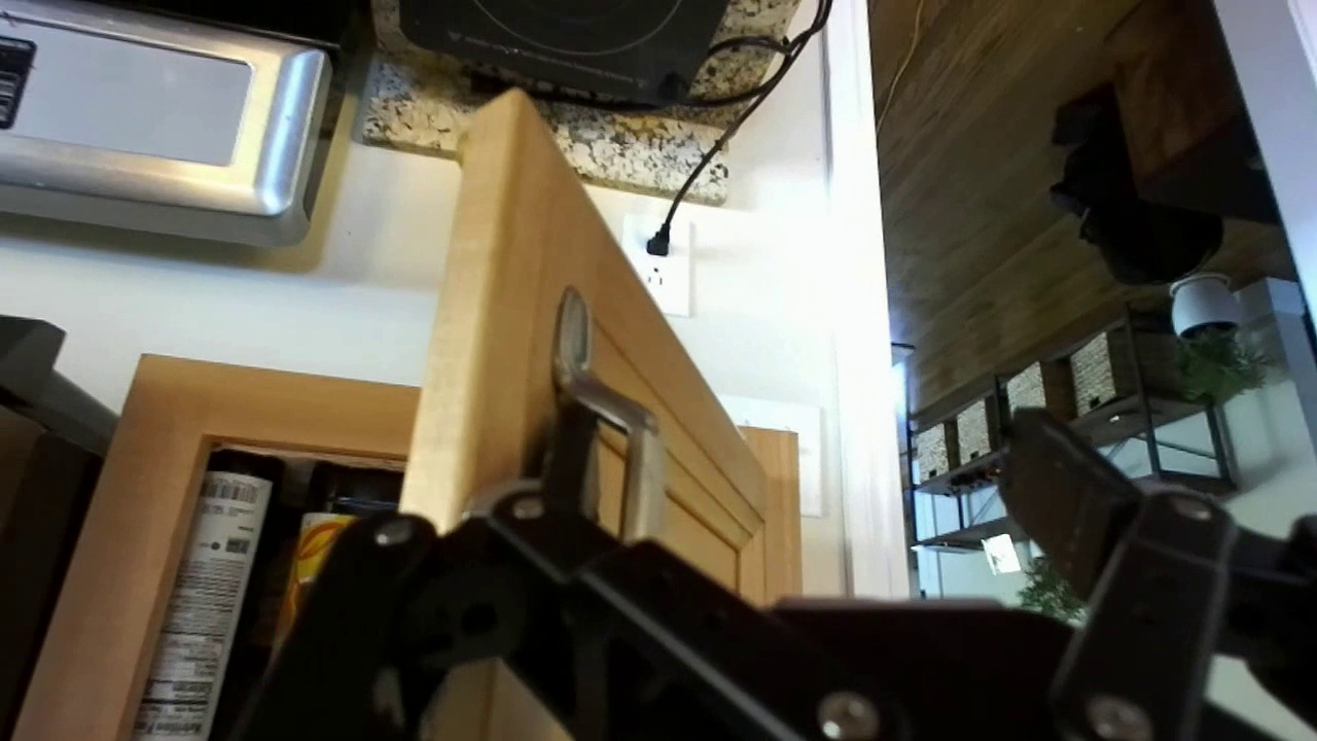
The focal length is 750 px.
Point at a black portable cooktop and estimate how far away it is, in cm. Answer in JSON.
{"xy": [610, 47], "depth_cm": 72.3}
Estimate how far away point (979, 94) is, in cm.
222.8
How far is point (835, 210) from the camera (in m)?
0.985
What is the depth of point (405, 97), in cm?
85.9
